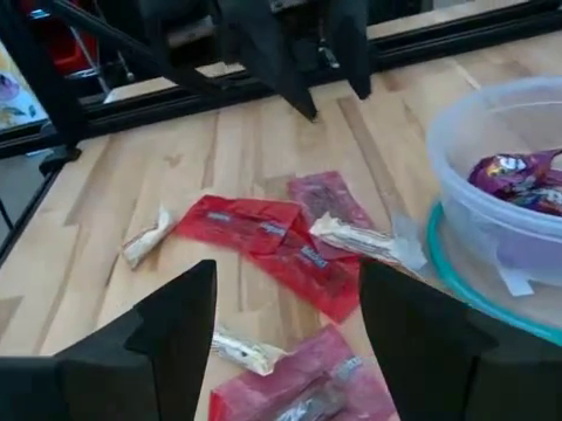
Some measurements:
(1) Tell me the sideways offset of the pink packet near (320, 191) relative to the end effector.
Solution: About 5.1 centimetres to the right.
(2) How much space is there between your fingertips and the red candy packet near (258, 227)?
Solution: The fingertips are 22.5 centimetres from the red candy packet near (258, 227).
(3) How far are the tips of the gripper jaws from the purple packet near (507, 173)?
Solution: Approximately 20.3 centimetres.
(4) Estimate the distance between the camera and the pink packet near (320, 191).
Solution: Around 35.9 centimetres.
